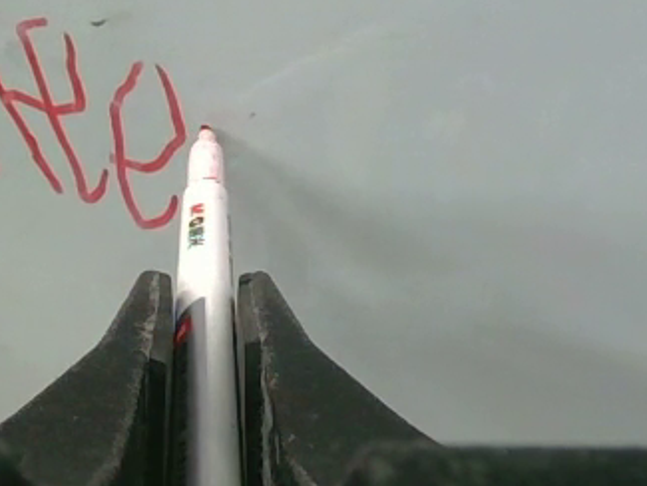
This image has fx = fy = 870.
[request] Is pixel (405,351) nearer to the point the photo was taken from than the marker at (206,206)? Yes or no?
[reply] No
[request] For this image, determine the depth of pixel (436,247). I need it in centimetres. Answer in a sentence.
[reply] Pixel (436,247) appears at a camera distance of 21.0 centimetres.
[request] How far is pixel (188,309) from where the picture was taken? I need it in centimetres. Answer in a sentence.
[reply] In this image, the depth of pixel (188,309) is roughly 13.4 centimetres.
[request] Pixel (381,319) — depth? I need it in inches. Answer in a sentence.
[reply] The distance between the lens and pixel (381,319) is 8.9 inches.
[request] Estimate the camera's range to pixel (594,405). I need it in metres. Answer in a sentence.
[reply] Measured from the camera, pixel (594,405) is 0.221 metres away.
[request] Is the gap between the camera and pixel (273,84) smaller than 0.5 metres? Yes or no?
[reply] Yes
